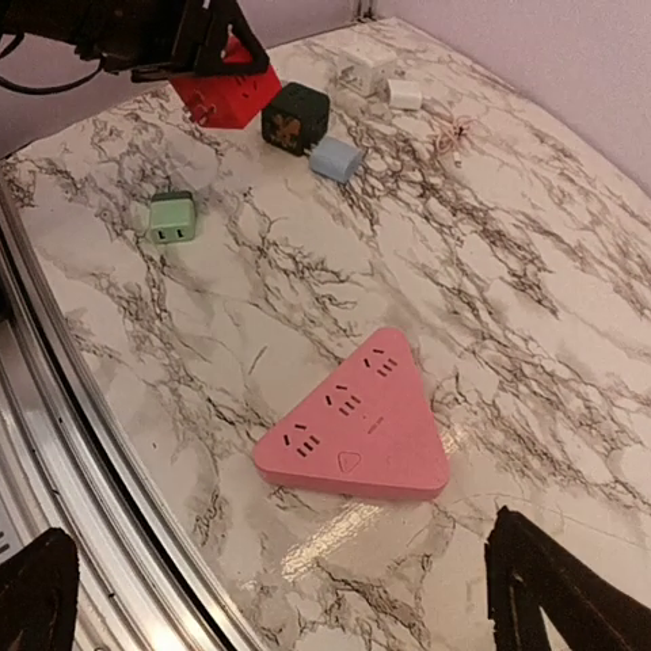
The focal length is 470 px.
If this photo were rotated a quarter turn clockwise, which part would the cube at 171,209 end up in, top or bottom?
Top.

Ranking the objects by how close they appear to the image's bottom edge, closest first, does the pink power strip rank above the cube at 171,209?
Yes.

Which appears later when sweeping across the photo from right to left, the cube at 171,209 or the pink power strip?
The cube.

A scan reads the image's pixels row by row starting from the top. Which does it reach first, the pink power strip or the cube at 171,209?
The cube.

